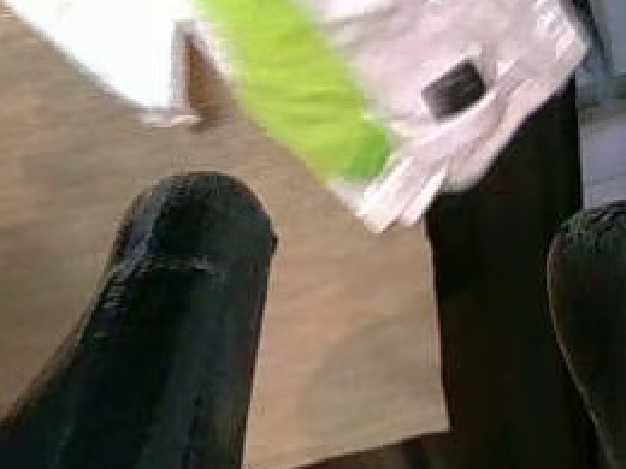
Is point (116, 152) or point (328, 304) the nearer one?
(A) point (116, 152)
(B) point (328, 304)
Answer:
A
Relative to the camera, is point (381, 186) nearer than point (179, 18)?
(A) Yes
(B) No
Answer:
B
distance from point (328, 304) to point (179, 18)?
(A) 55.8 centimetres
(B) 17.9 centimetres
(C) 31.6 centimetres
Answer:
B
